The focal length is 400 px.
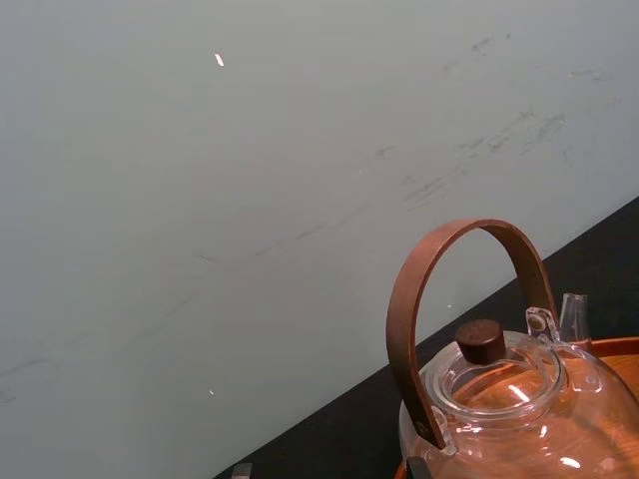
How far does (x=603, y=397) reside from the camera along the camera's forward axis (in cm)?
19.9

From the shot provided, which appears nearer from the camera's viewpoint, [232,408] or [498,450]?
[498,450]

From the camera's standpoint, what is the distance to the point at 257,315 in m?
0.412

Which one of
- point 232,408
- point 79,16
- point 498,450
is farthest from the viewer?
point 232,408

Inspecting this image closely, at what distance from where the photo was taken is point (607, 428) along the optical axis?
0.628ft

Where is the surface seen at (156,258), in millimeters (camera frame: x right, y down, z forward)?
(-160, 18, 379)

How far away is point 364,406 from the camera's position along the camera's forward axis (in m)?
0.409

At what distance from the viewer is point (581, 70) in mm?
448

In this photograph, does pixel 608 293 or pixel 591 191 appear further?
pixel 591 191

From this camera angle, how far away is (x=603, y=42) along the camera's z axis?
44.7 cm

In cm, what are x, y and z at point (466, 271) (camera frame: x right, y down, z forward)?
(16.4, 3.7, 45.2)

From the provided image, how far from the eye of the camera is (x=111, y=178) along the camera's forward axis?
35.7cm

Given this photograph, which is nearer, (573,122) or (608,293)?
(608,293)

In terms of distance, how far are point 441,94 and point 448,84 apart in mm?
13

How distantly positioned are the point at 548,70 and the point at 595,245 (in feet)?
0.676

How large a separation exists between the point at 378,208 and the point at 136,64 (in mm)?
265

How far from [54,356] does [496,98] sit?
52.1cm

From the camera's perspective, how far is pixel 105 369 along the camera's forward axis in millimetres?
385

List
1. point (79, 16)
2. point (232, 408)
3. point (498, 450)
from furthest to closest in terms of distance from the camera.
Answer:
1. point (232, 408)
2. point (79, 16)
3. point (498, 450)

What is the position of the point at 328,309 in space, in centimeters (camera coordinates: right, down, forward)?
(0.6, 7.6, 42.8)

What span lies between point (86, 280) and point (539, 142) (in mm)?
503

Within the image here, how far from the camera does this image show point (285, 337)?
1.389 feet

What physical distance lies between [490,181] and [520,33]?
0.159 meters
